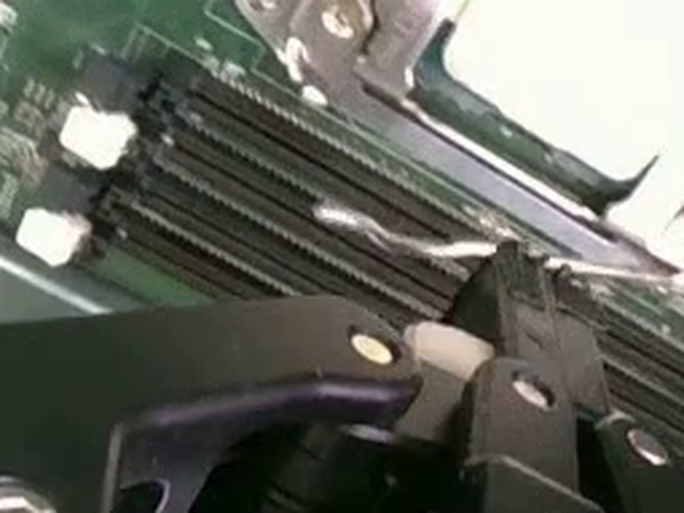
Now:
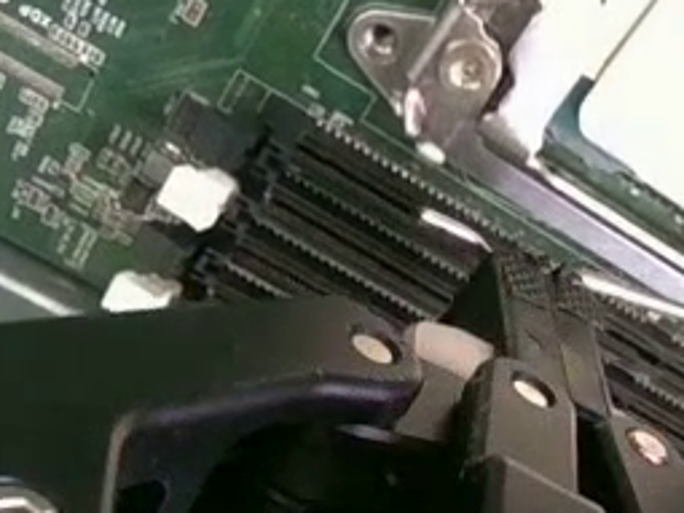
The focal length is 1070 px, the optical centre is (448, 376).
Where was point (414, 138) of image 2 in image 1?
[298, 83]
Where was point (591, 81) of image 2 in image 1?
[452, 25]
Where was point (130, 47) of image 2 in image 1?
[38, 5]
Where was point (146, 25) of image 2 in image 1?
out of view
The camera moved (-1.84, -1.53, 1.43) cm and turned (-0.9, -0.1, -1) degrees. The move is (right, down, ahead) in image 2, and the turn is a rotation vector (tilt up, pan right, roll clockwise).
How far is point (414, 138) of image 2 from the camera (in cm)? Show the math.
Match in image 1: (298, 83)
Lens distortion: small
With the camera's turn undone = (298, 83) rotated by (0.9, 0.1, 1) degrees = (305, 62)
Disparity in x = 305 - 414 = -109 px
Pixels from centre = 305 - 448 = -143 px
Depth = (focal length × move right - pixels from centre × move ahead) / disparity = (1070 × (-1.84) - (-143) × 1.43) / (-109) = (-1968.8 - (-204.49)) / (-109) = -1764.31 / (-109) = 16.2 cm
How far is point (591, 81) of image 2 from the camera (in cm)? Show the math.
Match in image 1: (452, 25)
Lens distortion: small
With the camera's turn undone = (452, 25) rotated by (0.9, 0.1, 1) degrees = (460, 6)
Disparity in x = 460 - 591 = -131 px
Pixels from centre = 460 - 448 = 12 px
Depth = (focal length × move right - pixels from centre × move ahead) / disparity = (1070 × (-1.84) - 12 × 1.43) / (-131) = (-1968.8 - 17.16) / (-131) = -1985.96 / (-131) = 15.2 cm
